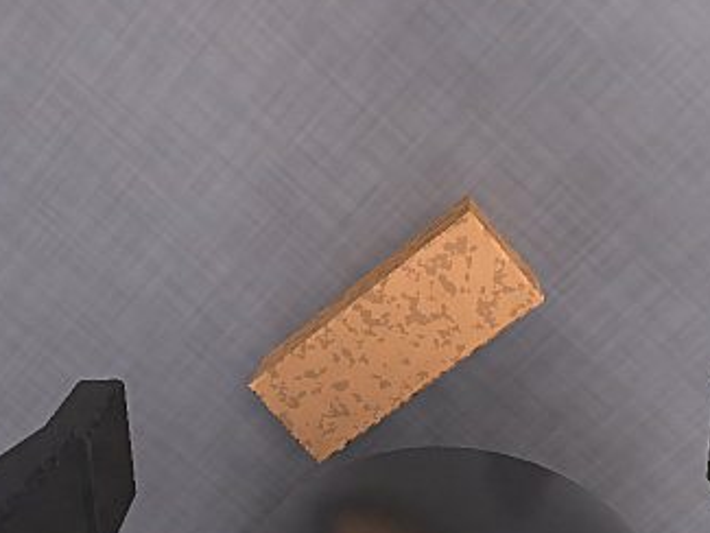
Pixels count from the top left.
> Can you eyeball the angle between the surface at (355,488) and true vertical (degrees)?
9
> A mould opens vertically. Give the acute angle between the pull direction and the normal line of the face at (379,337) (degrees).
0
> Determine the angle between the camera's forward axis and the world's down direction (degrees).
17
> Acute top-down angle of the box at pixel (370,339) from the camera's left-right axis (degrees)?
41
